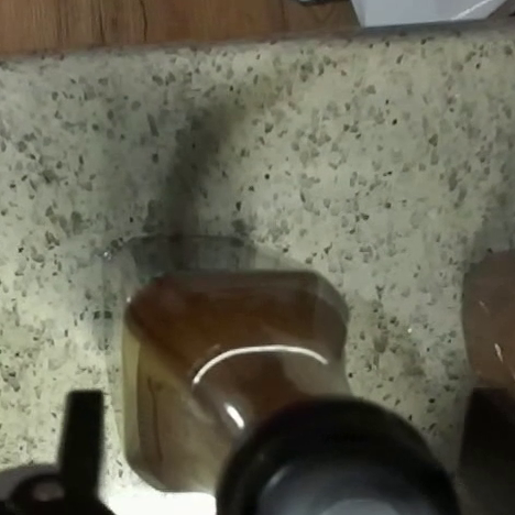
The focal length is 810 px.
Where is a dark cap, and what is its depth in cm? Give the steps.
Location: (337, 496)
Edge pixels: (217, 498), (456, 504)
Span in pixels = sqrt((456 - 217)^2 + (504 - 498)^2) = 239 px
Real span: about 4.2 cm
Distance = focal length * real span / span in pixels = 810 * 4.2 / 239 = 14.2 cm
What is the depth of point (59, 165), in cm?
32.5
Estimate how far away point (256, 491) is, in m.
0.14
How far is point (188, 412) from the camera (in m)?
0.19
